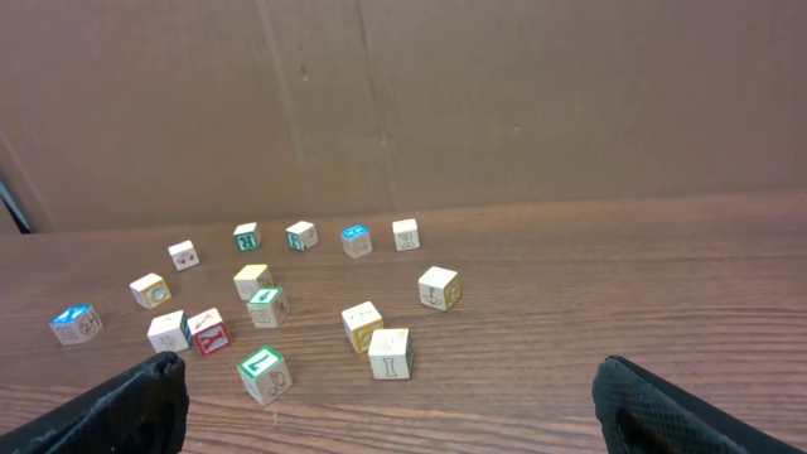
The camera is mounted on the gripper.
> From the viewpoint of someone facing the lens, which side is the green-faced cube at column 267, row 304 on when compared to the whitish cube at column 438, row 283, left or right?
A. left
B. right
B.
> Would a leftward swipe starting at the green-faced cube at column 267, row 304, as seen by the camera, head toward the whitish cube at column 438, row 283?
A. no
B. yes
A.
